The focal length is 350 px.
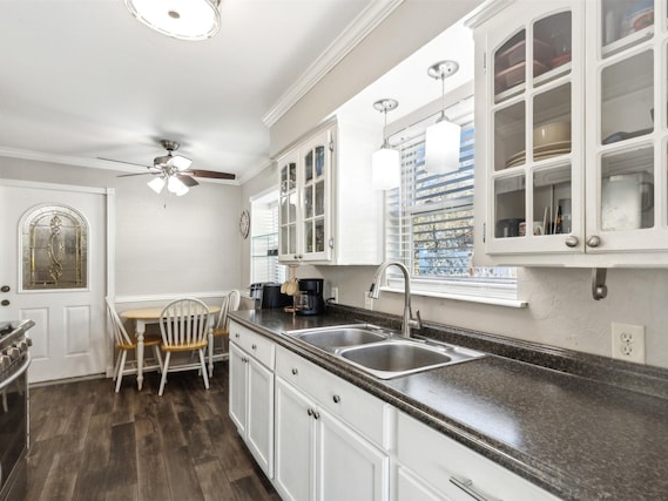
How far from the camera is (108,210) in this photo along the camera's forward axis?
3.97m

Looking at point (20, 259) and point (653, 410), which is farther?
point (20, 259)

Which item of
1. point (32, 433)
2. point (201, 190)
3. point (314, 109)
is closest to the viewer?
point (314, 109)

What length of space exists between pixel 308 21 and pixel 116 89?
4.81 feet

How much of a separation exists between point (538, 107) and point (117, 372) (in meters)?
4.28

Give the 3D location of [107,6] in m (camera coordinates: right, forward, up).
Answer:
(-1.03, 1.61, 1.11)

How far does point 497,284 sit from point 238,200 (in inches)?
154

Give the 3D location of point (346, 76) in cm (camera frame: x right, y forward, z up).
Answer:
(7, 189, 93)

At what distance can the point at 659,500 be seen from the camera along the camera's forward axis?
1.95 ft

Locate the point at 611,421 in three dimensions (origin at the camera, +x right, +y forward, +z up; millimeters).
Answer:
(681, 871, -421)

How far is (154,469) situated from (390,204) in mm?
2192

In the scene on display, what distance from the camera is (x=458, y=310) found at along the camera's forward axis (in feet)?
5.50

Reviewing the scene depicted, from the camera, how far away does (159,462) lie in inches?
88.8

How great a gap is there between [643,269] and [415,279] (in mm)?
1084

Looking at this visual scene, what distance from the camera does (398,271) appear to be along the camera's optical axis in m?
2.14

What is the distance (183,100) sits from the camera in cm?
251

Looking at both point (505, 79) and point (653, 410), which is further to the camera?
point (505, 79)

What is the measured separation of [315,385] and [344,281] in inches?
42.9

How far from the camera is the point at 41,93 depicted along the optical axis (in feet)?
7.97

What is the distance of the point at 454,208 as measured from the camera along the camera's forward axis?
6.04 feet

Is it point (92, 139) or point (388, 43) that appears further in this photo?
point (92, 139)

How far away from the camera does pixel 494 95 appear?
119 centimetres

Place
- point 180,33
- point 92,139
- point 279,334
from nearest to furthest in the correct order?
point 180,33 → point 279,334 → point 92,139
